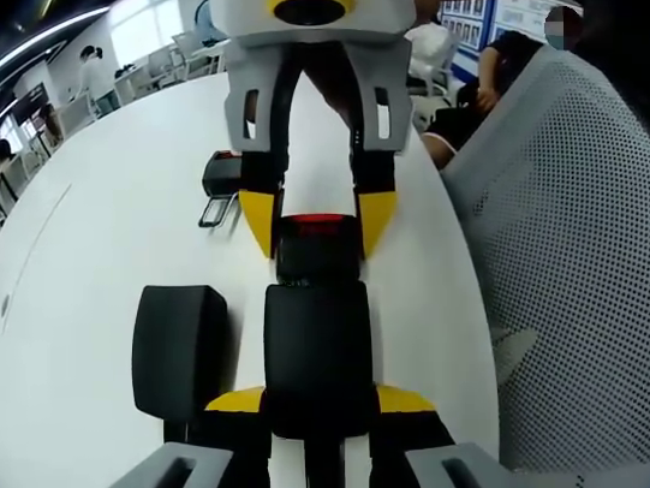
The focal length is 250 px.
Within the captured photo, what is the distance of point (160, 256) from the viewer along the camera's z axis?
0.568ft

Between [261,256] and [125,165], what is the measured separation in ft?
0.93

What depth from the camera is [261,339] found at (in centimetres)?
13.8

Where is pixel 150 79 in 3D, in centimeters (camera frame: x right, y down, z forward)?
(-172.9, -172.7, 175.1)

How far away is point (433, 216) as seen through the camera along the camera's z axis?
19.4cm

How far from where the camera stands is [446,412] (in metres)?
0.11

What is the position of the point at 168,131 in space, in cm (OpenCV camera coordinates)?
(-23.4, -17.7, 31.1)

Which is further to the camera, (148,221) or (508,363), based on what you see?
(148,221)

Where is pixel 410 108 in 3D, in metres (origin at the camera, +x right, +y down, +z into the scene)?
(0.045, -0.072, 0.117)

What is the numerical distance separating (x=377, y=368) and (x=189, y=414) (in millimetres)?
105

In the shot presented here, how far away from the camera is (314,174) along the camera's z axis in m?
0.22

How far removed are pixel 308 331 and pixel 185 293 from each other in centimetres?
7.0

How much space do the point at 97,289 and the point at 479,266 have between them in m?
0.33

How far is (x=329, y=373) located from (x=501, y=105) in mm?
250

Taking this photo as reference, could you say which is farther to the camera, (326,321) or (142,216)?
(142,216)

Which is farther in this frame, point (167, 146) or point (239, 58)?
point (167, 146)

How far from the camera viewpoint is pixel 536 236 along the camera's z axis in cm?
13.8

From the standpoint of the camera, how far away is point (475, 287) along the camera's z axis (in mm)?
157

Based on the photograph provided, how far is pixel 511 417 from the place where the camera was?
0.359 ft

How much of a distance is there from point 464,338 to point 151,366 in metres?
0.18

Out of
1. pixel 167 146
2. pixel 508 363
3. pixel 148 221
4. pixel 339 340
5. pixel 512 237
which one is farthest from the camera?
pixel 167 146

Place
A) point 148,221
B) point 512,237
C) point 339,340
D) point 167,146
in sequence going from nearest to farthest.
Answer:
1. point 339,340
2. point 512,237
3. point 148,221
4. point 167,146

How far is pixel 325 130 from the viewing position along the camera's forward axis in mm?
273
